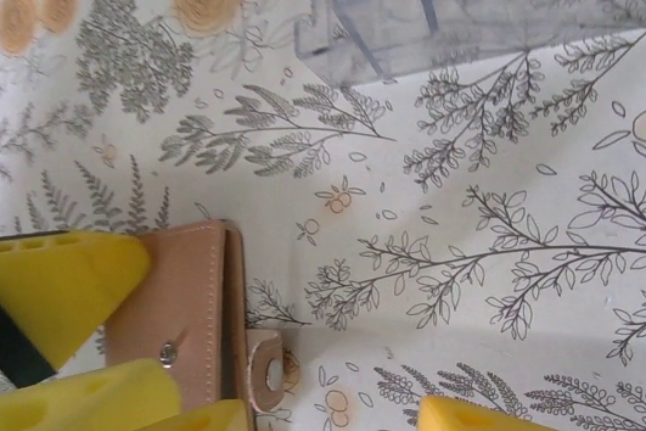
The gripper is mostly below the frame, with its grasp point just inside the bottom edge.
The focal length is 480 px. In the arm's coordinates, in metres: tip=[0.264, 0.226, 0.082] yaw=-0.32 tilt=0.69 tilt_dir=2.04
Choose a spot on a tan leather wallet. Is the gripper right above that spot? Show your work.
Tan leather wallet: pixel (181, 319)
Where the gripper would land: (440, 353)
Offset right in the image ≈ -0.097 m
Offset up in the image ≈ 0.009 m
Image right, in the arm's axes = (cos(yaw), sin(yaw)) = (cos(-0.32), sin(-0.32)) = (0.949, -0.315)
Image up, in the arm's axes = (-sin(yaw), cos(yaw)) = (0.315, 0.949)
Move = offset right × image right + offset up × image up = -0.097 × (0.949, -0.315) + 0.009 × (0.315, 0.949) = (-0.089, 0.039) m
New position = tip + move = (0.264, 0.226) + (-0.089, 0.039) = (0.175, 0.265) m
Distance to move = √((-0.089)² + 0.039²) = 0.097 m
Lined up (within 0.02 m)? 0.097 ≥ 0.02, so no
